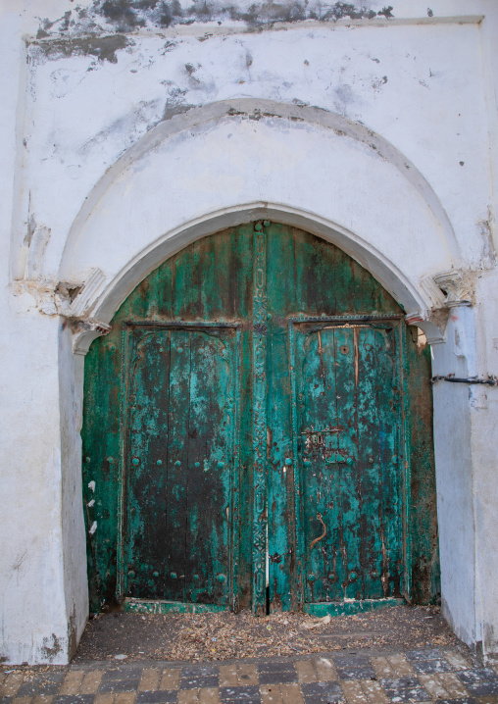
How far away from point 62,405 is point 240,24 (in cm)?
235

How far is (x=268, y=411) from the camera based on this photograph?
302cm

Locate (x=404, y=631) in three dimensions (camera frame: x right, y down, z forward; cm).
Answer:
(88, 158, 276)

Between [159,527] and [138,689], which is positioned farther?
[159,527]

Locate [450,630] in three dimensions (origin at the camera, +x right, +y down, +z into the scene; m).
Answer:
(1.12, 1.55, 2.72)

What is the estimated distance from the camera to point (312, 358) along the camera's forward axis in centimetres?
303

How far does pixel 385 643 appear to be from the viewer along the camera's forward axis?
2.68m

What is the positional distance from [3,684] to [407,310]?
2.91 m

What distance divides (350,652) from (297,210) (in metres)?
2.46

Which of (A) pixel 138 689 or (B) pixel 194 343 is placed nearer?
(A) pixel 138 689

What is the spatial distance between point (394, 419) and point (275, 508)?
35.9 inches

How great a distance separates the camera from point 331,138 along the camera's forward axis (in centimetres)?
287

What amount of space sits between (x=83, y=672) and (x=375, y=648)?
5.01 feet

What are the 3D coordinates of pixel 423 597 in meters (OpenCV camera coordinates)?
(1.05, 1.48, 2.95)

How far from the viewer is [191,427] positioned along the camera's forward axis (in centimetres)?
300

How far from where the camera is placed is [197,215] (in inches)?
111

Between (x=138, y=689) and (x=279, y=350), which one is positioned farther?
(x=279, y=350)

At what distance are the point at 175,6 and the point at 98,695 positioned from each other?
11.9 ft

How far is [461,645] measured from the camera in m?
2.60

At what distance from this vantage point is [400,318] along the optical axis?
3.03 meters

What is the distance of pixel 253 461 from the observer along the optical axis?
2.98 metres
